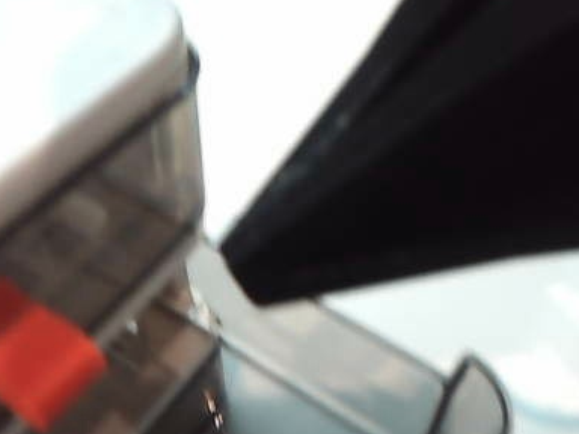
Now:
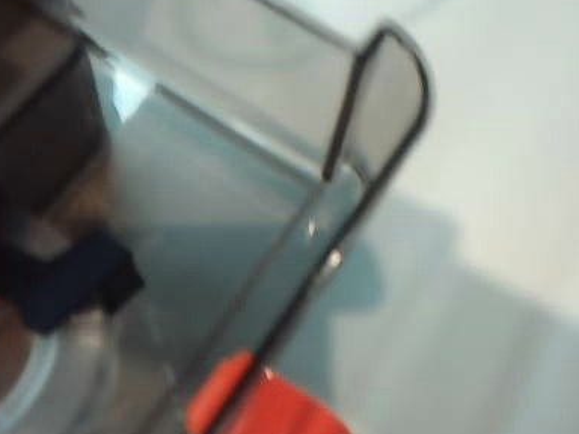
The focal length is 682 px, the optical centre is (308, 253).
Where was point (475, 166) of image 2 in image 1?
[545, 410]
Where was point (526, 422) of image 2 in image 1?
out of view
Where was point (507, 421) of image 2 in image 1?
out of view
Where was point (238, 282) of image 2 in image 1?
out of view
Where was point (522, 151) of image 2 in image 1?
out of view
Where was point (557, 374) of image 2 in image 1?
out of view
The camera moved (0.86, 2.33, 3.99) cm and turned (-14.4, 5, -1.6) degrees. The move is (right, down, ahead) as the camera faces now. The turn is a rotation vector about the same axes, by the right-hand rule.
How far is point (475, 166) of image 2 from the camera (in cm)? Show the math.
Same point in image 1: (545, 410)
Lens distortion: small
Corrected for the turn = (545, 410) rotated by (14.4, -5, 1.6) degrees = (473, 239)
Disparity in y = 239 - 166 = 73 px
Pixels from centre = 239 - 253 = -14 px
Depth = (focal length * move down - pixels from centre * move ahead) / disparity = (682 * 2.33 - (-14) * 3.99) / 73 = (1589.06 - (-55.86)) / 73 = 1644.92 / 73 = 22.5 cm
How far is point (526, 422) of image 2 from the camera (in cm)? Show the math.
Same point in image 1: out of view, so can't triangulate
Depth: about 19.3 cm
